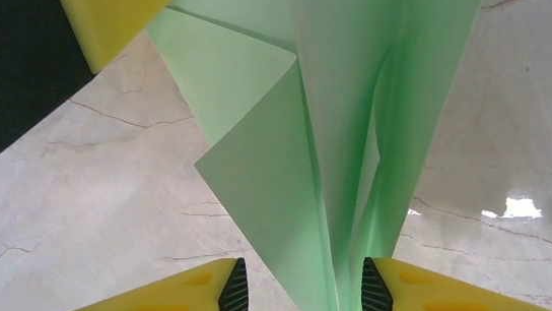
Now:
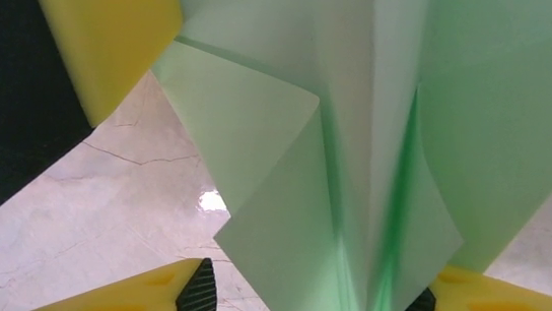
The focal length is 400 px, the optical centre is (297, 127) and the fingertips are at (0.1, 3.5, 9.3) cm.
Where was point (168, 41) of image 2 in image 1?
[162, 5]
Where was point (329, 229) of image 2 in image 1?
[310, 184]
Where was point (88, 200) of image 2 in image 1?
[101, 165]
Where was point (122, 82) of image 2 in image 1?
[117, 36]
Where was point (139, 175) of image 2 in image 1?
[145, 138]
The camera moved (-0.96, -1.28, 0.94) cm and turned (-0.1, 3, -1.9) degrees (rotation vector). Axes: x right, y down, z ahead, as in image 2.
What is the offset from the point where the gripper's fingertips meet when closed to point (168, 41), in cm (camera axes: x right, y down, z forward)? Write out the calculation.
Match in image 1: (162, 5)
Lens distortion: small
With the camera's turn undone = (162, 5) rotated by (0.1, -3, 1.9) degrees = (142, -3)
Disparity in y = -3 - 41 = -44 px
Pixels from centre = -3 - 127 = -130 px
Depth = (focal length * move down - pixels from centre * move ahead) / disparity = (400 * (-1.28) - (-130) * 0.94) / (-44) = (-512 - (-122.2)) / (-44) = -389.8 / (-44) = 8.9 cm
Right of the camera = (x - centre x) * depth / focal length = (168 - 297) * 8.9 / 400 = -2.9 cm
Down from the camera = (y - centre y) * depth / focal length = (41 - 127) * 8.9 / 400 = -1.9 cm
Offset = (right, down, depth) - fingertips = (-2.9, -1.9, 8.9) - (0.1, 3.5, 9.3) = (-3.0, -5.4, -0.4) cm
Between the fingers? no
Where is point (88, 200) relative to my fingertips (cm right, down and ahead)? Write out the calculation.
Match in image 1: (101, 165)
Lens distortion: small
With the camera's turn undone = (101, 165) rotated by (0.1, -3, 1.9) degrees = (73, 158)
Disparity in y = 158 - 200 = -42 px
Pixels from centre = 158 - 127 = 31 px
Depth = (focal length * move down - pixels from centre * move ahead) / disparity = (400 * (-1.28) - 31 * 0.94) / (-42) = (-512 - 29.14) / (-42) = -541.14 / (-42) = 12.9 cm
Right of the camera = (x - centre x) * depth / focal length = (88 - 297) * 12.9 / 400 = -6.7 cm
Down from the camera = (y - centre y) * depth / focal length = (200 - 127) * 12.9 / 400 = 2.4 cm
Offset = (right, down, depth) - fingertips = (-6.7, 2.4, 12.9) - (0.1, 3.5, 9.3) = (-6.8, -1.1, 3.6) cm
Between the fingers? no
